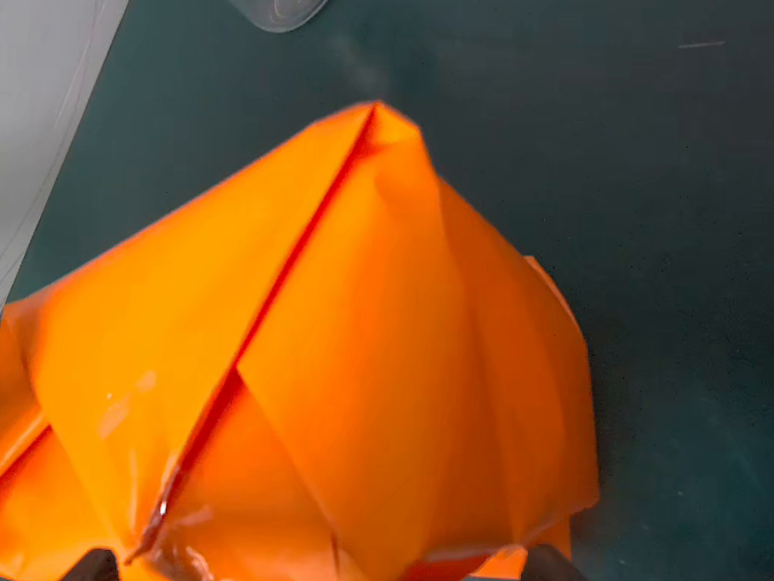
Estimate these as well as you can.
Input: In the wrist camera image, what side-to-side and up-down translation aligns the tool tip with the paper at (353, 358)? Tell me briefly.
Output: About 0.9 cm right and 3.3 cm up.
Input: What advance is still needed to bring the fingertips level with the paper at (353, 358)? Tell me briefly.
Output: Something like 1.8 cm.
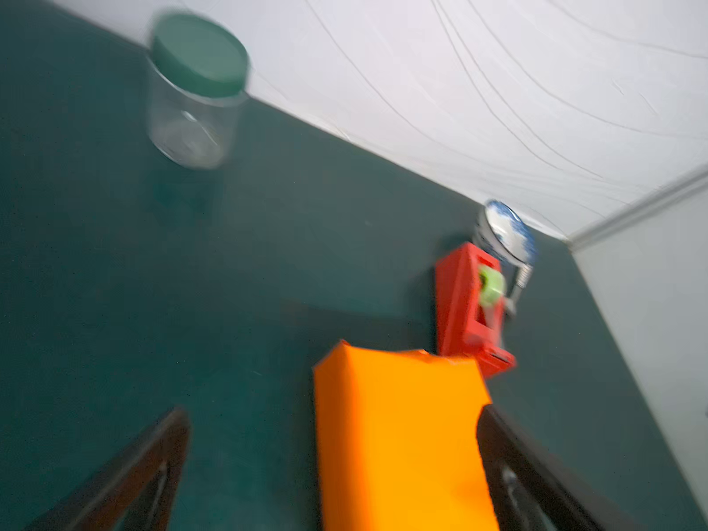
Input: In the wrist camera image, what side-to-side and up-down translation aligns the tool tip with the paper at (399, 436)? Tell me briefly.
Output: About 4.9 cm right and 11.2 cm down.
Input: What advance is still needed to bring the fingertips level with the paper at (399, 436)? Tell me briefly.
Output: Something like 7.1 cm.
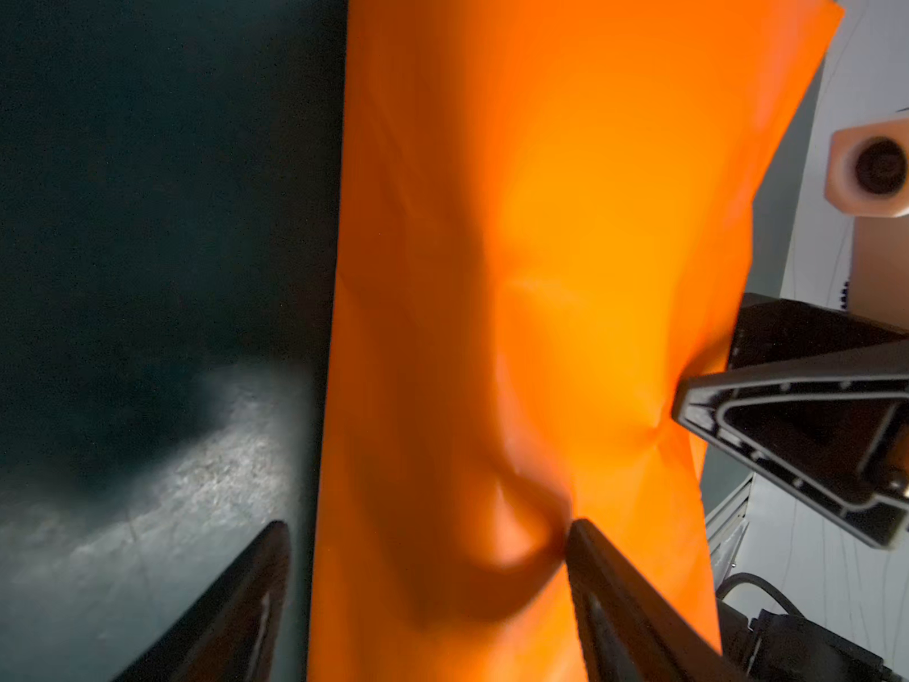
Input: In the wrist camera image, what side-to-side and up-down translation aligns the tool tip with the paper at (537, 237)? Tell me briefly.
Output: About 2.3 cm right and 6.9 cm up.
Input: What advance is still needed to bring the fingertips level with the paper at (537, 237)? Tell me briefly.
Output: Something like 1.4 cm.
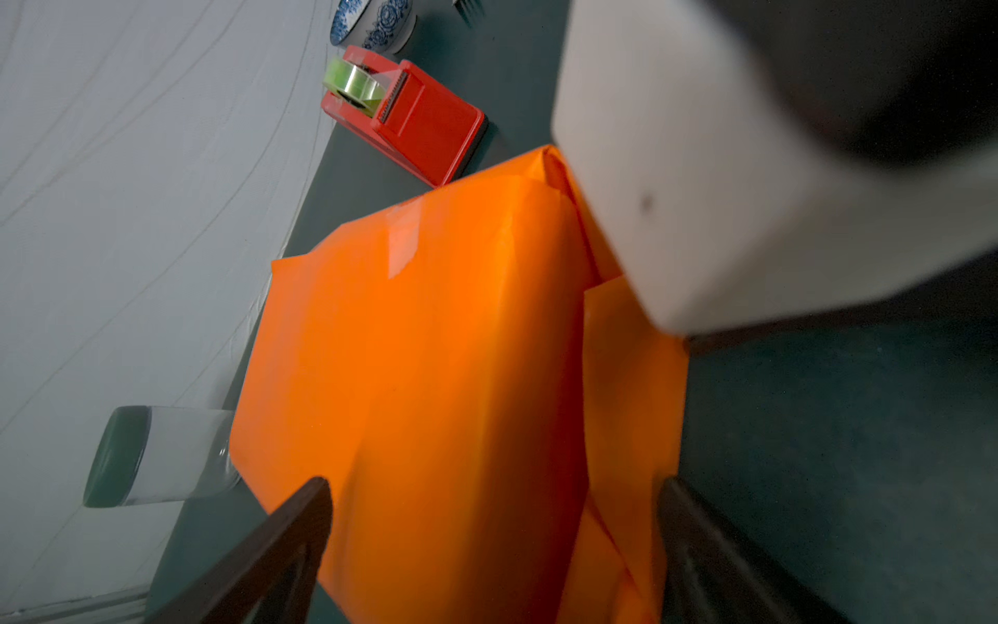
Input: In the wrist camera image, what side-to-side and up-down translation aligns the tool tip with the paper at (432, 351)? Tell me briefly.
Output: About 1.7 cm left and 2.9 cm up.
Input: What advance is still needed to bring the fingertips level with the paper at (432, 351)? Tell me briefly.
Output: Something like 2.4 cm.
